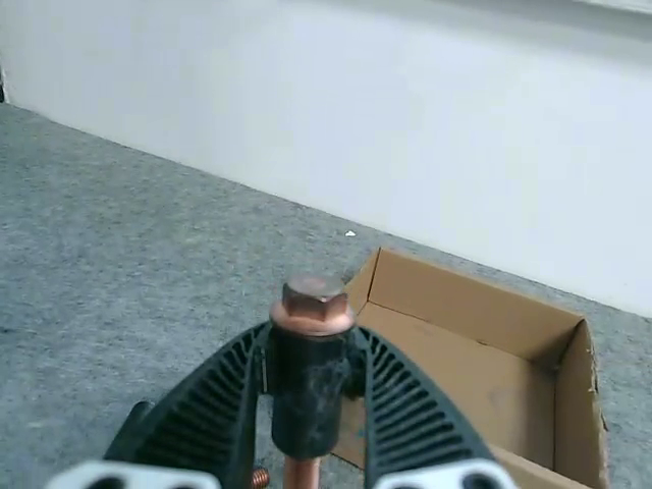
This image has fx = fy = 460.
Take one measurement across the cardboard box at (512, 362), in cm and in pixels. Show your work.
Real span ≈ 17.5 cm
Edges: (407, 257), (605, 456)
Span in pixels = √((605 − 407)² + (456 − 257)²) = 281 px
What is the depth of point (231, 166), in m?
0.55
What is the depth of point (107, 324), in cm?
30.7
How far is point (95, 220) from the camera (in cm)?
42.1
